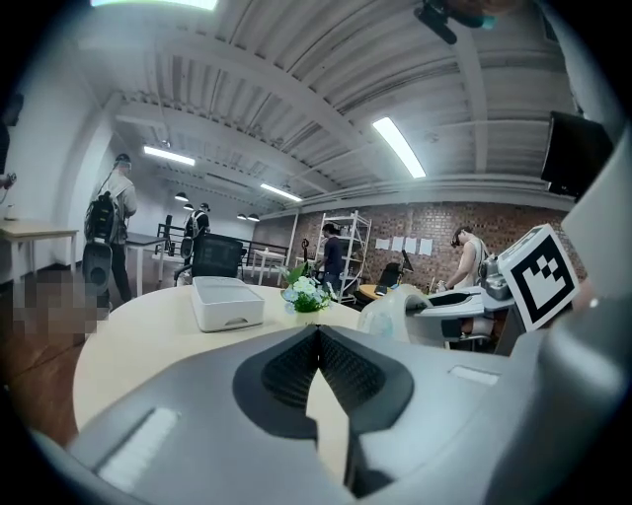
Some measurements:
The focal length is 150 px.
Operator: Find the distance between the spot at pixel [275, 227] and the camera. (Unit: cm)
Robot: about 540.1 cm
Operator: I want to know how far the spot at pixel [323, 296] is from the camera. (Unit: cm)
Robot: about 45.5 cm
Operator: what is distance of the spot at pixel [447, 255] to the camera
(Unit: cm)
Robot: about 198.7 cm
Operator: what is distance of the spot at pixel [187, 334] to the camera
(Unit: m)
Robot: about 0.275 m
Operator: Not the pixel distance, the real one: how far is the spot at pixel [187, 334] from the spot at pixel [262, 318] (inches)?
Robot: about 8.8 in
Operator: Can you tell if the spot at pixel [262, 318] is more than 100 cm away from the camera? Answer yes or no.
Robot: no
